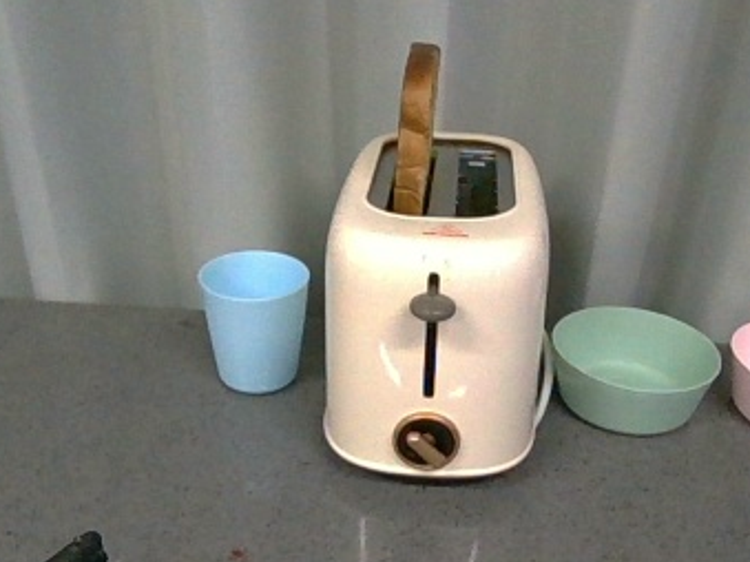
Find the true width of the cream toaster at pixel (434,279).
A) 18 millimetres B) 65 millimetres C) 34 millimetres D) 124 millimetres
D) 124 millimetres

